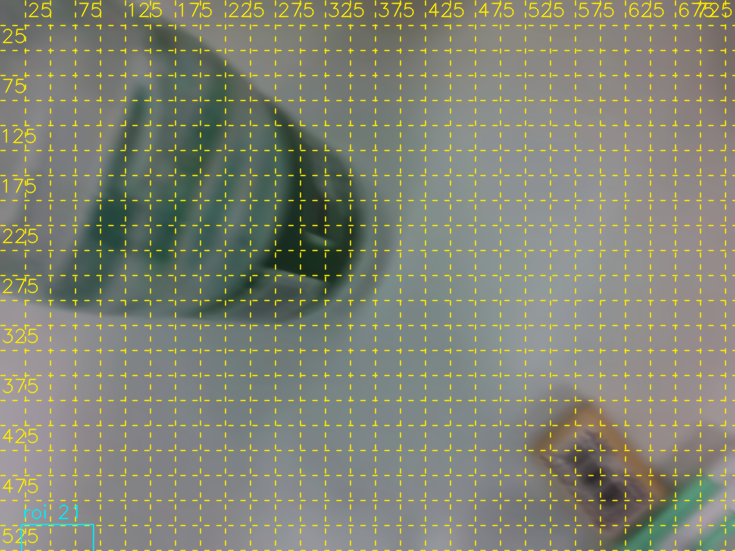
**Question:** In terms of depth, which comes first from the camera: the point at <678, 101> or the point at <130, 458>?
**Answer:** The point at <678, 101>

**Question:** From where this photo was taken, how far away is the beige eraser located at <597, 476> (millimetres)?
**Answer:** Around 189 millimeters

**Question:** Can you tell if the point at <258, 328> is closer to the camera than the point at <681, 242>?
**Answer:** No

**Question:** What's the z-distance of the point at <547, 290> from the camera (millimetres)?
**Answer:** Around 208 millimeters

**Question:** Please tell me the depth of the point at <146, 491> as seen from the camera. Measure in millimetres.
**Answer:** Around 238 millimeters

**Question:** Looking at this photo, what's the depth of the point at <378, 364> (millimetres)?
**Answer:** Around 220 millimeters

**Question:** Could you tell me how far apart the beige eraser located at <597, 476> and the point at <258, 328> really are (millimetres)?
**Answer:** Around 114 millimeters

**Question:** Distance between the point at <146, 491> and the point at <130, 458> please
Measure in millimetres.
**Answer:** Around 13 millimeters

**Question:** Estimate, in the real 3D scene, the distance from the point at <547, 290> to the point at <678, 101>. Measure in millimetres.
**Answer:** Around 66 millimeters

